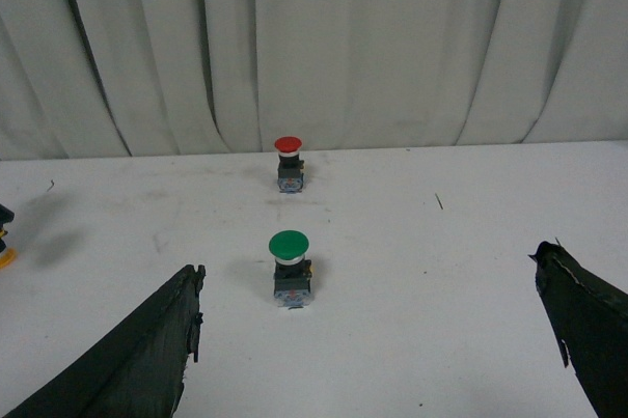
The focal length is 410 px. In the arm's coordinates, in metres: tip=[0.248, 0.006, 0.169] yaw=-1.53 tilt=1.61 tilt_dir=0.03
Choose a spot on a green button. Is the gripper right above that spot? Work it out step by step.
Green button: pixel (289, 268)
Going straight down, the gripper lands: below the image
Gap right in the image: about -0.043 m
Gap up in the image: about 0.229 m
Image right, in the arm's axes = (cos(yaw), sin(yaw)) = (cos(-1.53), sin(-1.53)) = (0.041, -0.999)
Image up, in the arm's axes = (-sin(yaw), cos(yaw)) = (0.999, 0.041)
Move = gap right * image right + gap up * image up = -0.043 * (0.041, -0.999) + 0.229 * (0.999, 0.041) = (0.227, 0.052) m
Target = tip + move = (0.248, 0.006) + (0.227, 0.052) = (0.475, 0.058) m
Distance to move = sqrt(0.227^2 + 0.052^2) = 0.233 m
Lined up (within 0.02 m)? 0.233 >= 0.02, so no
